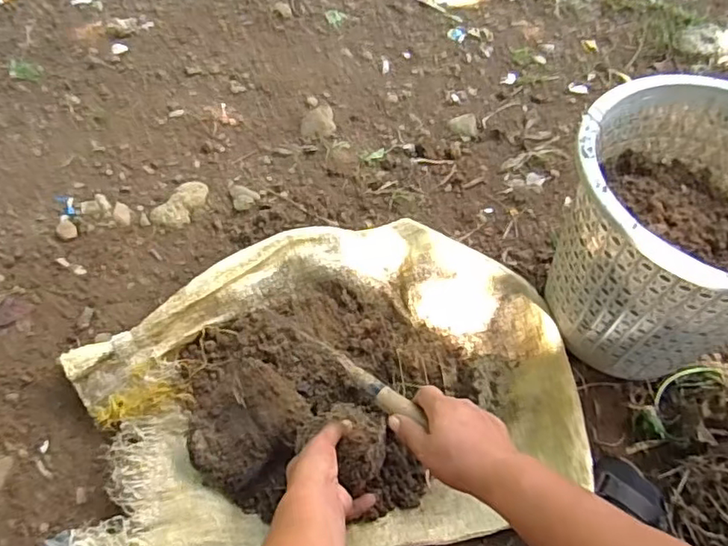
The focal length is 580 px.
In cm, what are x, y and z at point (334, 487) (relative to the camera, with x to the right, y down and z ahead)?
(-2.7, 19.8, 53.3)

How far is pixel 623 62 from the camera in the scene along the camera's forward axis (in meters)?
1.150

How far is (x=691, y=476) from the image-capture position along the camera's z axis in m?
0.677

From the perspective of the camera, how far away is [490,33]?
3.927 ft

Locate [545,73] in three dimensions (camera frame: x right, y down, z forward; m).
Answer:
(0.352, -0.386, 1.119)

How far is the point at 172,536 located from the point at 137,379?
198 mm

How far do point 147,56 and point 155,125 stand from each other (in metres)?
0.194

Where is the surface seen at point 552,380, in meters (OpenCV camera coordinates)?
(0.235, 0.135, 0.715)

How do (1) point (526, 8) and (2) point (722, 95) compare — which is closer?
(2) point (722, 95)

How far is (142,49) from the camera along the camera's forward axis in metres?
1.136

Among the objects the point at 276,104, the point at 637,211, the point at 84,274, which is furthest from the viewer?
the point at 276,104

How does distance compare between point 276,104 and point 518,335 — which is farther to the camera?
point 276,104

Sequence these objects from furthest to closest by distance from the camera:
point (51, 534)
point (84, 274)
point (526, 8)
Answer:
point (526, 8), point (84, 274), point (51, 534)

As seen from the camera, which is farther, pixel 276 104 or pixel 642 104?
pixel 276 104

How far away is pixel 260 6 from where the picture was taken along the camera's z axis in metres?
1.218

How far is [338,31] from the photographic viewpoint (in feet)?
3.918

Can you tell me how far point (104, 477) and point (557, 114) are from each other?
3.003ft

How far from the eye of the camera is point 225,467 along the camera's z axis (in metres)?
0.676

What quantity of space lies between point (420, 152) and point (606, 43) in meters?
0.526

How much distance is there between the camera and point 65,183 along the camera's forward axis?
0.963 meters

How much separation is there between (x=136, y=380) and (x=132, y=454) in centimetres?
9.3

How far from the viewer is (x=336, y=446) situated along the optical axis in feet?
1.969

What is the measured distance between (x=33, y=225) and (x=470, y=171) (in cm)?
70.0
